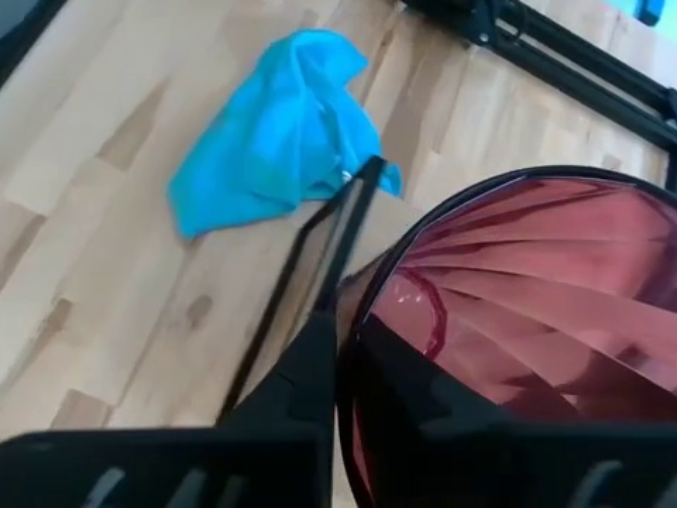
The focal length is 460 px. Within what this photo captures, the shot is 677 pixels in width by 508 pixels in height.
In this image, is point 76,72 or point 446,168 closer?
point 76,72

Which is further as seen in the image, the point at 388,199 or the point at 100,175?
the point at 100,175

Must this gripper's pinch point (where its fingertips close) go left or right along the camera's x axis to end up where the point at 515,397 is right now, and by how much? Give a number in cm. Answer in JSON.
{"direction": "right", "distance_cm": 5.4}

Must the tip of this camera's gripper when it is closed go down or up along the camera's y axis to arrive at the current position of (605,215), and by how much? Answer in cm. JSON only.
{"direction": "up", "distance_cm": 3.0}

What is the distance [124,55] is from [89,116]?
0.251 feet

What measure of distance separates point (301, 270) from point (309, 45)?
0.766ft

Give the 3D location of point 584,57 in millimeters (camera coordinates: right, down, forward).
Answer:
(325, -262, 632)

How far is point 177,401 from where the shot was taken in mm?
390

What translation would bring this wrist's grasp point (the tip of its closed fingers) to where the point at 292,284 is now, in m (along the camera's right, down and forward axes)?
(-0.047, 0.011, 0.336)

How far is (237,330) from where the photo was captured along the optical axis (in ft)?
1.38

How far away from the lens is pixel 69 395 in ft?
1.19

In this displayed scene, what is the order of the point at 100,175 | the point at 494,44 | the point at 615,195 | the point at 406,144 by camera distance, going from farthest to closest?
1. the point at 494,44
2. the point at 406,144
3. the point at 100,175
4. the point at 615,195

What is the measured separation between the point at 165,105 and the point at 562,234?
1.349ft

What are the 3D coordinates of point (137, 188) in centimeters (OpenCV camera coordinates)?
(-19.1, -6.2, 41.9)

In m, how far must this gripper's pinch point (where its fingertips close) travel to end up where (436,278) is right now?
0.06

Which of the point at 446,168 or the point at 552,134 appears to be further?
the point at 552,134

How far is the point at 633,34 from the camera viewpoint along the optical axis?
0.68m

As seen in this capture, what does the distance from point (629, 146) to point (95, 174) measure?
2.159 feet

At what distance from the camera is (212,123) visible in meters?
0.44

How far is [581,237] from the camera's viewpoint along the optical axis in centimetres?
14.8

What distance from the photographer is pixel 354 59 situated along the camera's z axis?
0.52 meters

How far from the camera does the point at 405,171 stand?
1.691ft

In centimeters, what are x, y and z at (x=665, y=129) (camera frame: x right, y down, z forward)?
(43.7, -16.8, 64.8)

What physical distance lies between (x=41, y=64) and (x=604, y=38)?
27.83 inches

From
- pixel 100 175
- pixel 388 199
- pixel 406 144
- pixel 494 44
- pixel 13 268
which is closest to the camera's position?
pixel 388 199

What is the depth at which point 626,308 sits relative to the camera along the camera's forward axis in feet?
0.49

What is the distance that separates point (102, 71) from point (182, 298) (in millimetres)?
241
